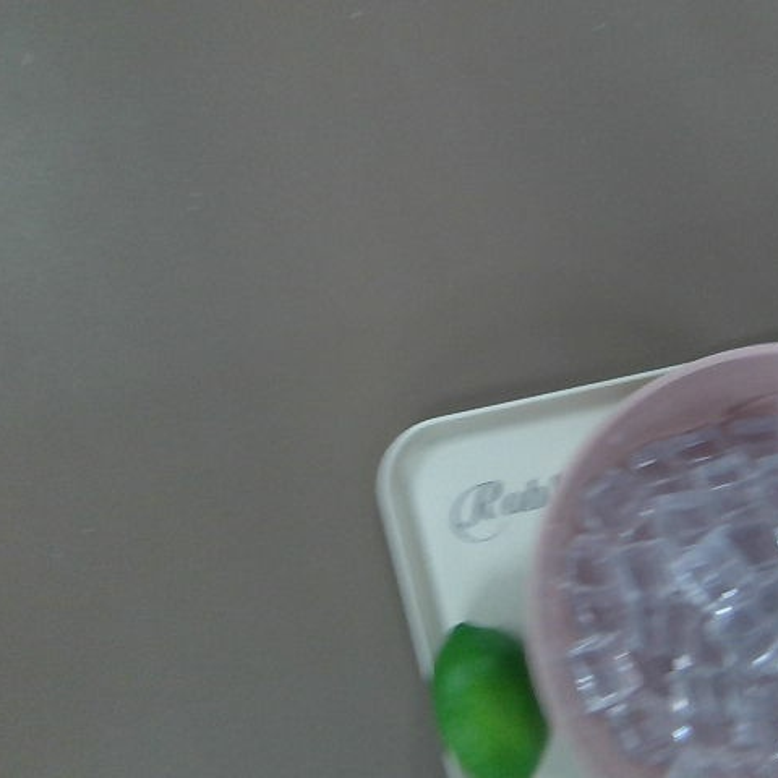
How wide is the ice seen at <605, 671> where the fingers would close on it? No need to be exact. Reply in plain English. Answer: roughly 2 cm
What's the range from the camera to the ice seen at <605, 671>? No need to be exact. Reply in plain English. Answer: Its depth is about 29 cm.
